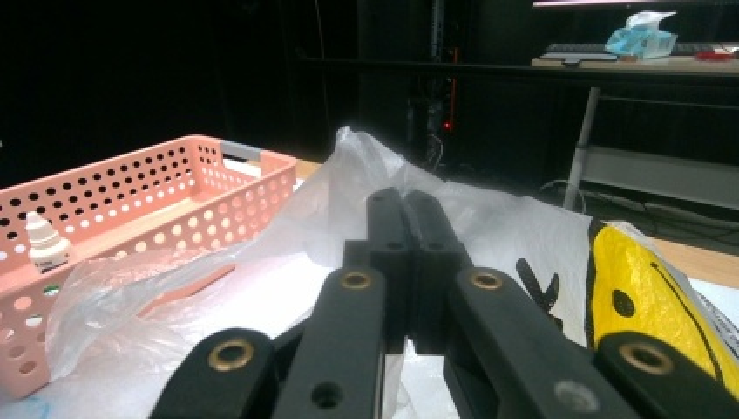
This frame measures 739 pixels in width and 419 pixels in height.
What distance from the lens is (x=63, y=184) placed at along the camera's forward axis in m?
0.412

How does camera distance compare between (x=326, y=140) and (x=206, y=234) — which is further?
(x=326, y=140)

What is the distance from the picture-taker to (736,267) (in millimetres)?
359

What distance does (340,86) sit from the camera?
1.500 m

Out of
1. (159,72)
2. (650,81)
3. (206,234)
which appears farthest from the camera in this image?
(159,72)

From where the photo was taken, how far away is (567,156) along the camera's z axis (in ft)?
5.141

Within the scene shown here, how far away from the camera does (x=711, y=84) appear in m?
0.776

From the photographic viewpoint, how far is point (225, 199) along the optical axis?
344mm

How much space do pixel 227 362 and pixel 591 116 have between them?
1.615 metres

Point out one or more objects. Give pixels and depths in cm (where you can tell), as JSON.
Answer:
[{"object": "basket", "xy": [149, 198], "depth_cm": 48.7}, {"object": "bag film", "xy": [513, 231]}, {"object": "small white bottle", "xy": [44, 245], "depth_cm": 35.9}]

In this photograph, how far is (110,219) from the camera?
452 mm

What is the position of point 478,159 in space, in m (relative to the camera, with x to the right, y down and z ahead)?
(0.561, -0.253, 1.939)

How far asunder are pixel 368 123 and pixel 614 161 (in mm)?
971

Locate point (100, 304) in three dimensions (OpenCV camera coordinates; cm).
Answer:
(-18.9, 6.7, 26.4)

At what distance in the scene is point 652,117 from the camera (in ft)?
4.818

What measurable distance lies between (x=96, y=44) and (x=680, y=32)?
77.81 inches

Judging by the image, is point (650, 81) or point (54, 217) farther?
point (650, 81)

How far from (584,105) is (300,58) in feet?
3.611
